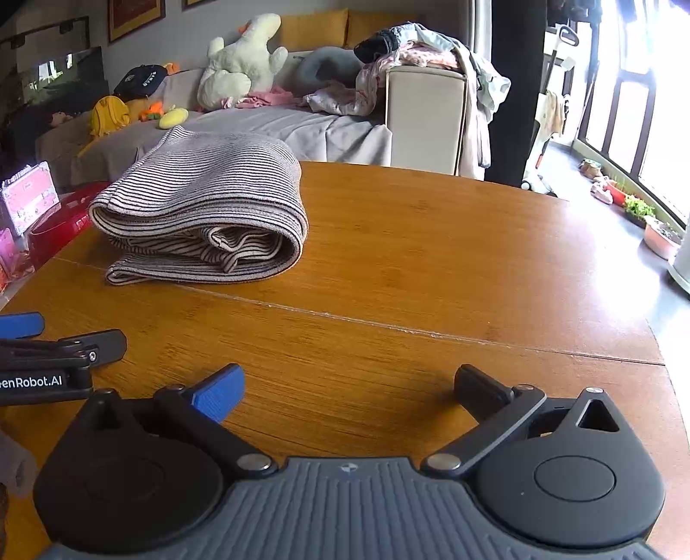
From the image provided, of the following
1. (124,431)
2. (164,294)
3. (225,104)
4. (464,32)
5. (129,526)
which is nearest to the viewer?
(129,526)

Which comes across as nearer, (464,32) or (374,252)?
(374,252)

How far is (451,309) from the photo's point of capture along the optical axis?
7.65 inches

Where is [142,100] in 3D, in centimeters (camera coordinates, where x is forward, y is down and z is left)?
(146.6, -124.7, 133.8)

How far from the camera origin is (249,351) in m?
0.170

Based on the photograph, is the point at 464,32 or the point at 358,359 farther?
the point at 464,32

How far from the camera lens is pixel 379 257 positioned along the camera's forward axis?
23.6cm

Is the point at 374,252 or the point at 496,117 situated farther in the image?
the point at 496,117

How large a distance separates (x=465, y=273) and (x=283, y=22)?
1.849m

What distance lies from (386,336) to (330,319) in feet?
0.113

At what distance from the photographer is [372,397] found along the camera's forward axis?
0.489 ft

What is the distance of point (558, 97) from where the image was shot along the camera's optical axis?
122.0 centimetres

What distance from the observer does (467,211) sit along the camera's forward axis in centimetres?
29.7

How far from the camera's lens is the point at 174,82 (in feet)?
4.858

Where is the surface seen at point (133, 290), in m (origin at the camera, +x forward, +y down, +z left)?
(0.208, -0.002, 0.168)

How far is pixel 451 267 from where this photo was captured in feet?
0.745

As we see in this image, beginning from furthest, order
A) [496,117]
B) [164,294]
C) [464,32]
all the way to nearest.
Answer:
[496,117], [464,32], [164,294]

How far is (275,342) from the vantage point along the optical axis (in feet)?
0.573

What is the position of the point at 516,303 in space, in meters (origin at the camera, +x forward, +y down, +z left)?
(0.198, 0.007, -0.114)

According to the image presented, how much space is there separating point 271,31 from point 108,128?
3.634ft

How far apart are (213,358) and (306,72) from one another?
1540mm

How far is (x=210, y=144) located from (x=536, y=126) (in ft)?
5.640

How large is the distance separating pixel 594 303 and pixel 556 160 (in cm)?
331.0
